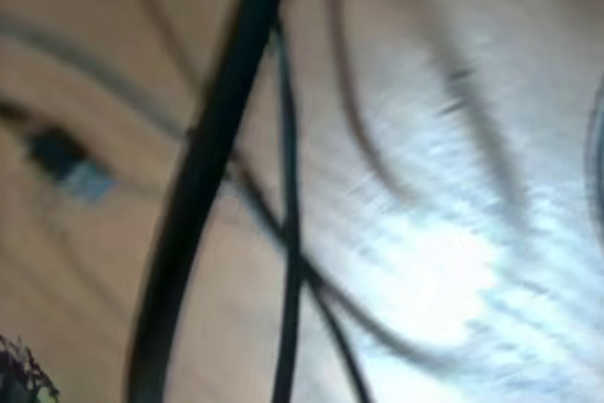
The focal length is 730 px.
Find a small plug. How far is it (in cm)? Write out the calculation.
Position in the image: (61, 156)
Edge pixels: (35, 131), (101, 197)
Apparent size = √((101 − 35)² + (197 − 131)²) = 93 px
Actual size ≈ 3.6 cm
Depth = focal length × actual size ÷ apparent size = 730 × 3.6 ÷ 93 = 28.3 cm
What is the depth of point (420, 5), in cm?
19.5
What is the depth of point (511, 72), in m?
0.190
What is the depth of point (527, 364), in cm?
21.2
